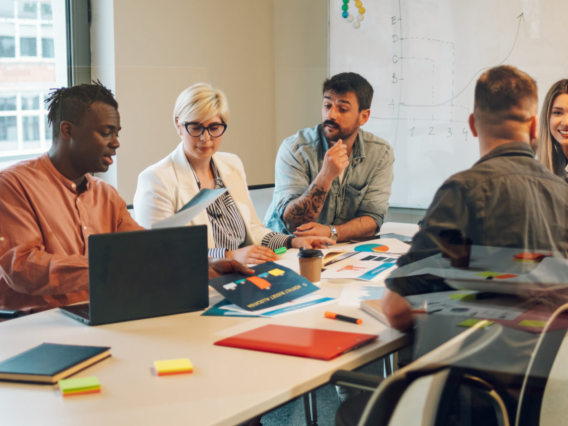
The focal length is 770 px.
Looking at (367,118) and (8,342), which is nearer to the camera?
(8,342)

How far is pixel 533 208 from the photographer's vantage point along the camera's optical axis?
2.02 m

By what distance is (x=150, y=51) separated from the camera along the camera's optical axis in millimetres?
2776

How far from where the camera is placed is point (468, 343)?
5.32ft

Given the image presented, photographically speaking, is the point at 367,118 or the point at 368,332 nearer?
the point at 368,332

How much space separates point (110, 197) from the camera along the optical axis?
2673 millimetres

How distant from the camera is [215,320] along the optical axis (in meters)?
2.11

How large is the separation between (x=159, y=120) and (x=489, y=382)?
149cm

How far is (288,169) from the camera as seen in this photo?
2794 mm

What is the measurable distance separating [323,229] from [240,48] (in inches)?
28.2

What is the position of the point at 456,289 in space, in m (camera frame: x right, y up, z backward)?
(0.47, -0.21, -2.09)

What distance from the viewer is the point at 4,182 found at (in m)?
2.53

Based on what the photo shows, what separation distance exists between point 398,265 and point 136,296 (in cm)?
72

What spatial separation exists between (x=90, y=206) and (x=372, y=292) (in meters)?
0.99

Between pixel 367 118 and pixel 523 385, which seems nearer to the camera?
pixel 523 385

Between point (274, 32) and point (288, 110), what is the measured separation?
292mm

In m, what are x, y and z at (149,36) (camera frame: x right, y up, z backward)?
(-0.47, 0.63, -2.78)

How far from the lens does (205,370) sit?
1709 millimetres

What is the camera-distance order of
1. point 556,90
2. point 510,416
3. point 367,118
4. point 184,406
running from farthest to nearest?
point 367,118
point 556,90
point 510,416
point 184,406

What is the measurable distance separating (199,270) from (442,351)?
3.06ft

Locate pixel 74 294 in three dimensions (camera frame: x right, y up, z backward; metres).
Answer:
(-0.64, -0.25, -2.51)

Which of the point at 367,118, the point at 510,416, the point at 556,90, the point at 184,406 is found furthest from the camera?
the point at 367,118

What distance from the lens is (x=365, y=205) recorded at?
2694 mm
